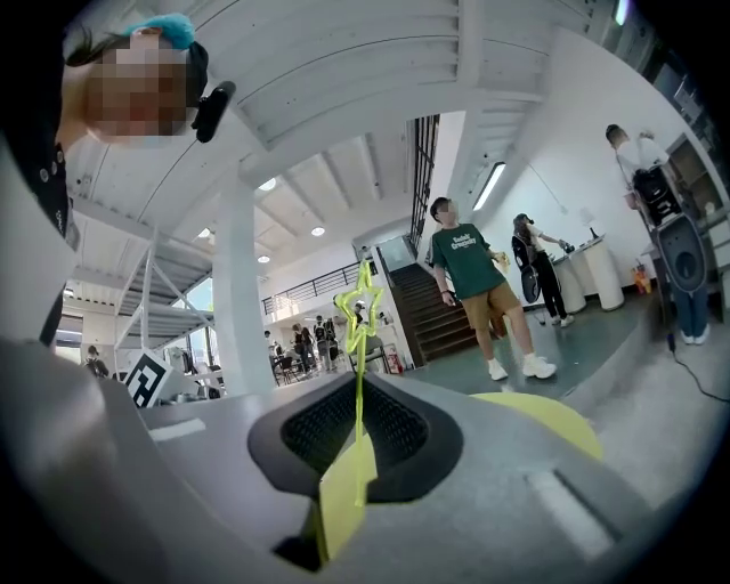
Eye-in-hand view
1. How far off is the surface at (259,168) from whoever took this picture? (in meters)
1.21
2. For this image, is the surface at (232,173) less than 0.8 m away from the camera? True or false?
false
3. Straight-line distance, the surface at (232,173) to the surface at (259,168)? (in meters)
0.31
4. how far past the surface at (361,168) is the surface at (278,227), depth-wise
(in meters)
1.06
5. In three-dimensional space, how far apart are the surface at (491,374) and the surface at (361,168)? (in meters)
6.79
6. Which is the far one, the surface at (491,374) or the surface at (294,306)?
surface at (294,306)
